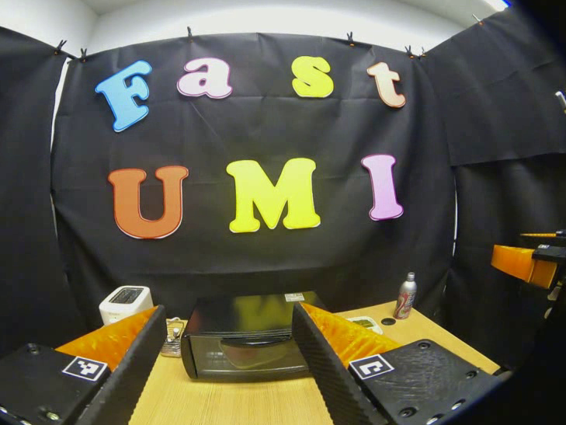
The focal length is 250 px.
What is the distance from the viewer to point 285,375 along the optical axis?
0.44 metres

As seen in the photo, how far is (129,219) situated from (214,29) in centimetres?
103.9

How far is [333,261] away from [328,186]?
30.8 centimetres

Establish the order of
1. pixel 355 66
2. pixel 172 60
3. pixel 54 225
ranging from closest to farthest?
pixel 54 225 < pixel 172 60 < pixel 355 66

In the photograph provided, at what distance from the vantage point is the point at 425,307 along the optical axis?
949 millimetres

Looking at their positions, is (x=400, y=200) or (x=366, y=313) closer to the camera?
(x=366, y=313)

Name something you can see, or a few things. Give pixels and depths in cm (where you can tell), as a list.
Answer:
- white toaster (124, 301): 53.0 cm
- black electric oven (244, 338): 40.0 cm
- small metal bottle (404, 295): 65.8 cm
- wooden table (236, 416)

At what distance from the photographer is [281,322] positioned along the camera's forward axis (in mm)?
462

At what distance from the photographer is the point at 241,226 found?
82.7 cm

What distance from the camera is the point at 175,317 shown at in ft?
2.51

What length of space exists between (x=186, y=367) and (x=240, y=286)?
1.395 feet

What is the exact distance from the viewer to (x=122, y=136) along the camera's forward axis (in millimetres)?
735

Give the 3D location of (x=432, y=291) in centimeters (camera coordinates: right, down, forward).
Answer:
(71.7, 41.0, 94.4)

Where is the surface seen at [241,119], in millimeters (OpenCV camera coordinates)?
(-143, -390, 844)

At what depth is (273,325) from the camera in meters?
0.45

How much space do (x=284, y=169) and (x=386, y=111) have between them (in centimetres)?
54.5

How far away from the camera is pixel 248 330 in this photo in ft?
1.41

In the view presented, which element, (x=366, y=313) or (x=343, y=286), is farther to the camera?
(x=343, y=286)
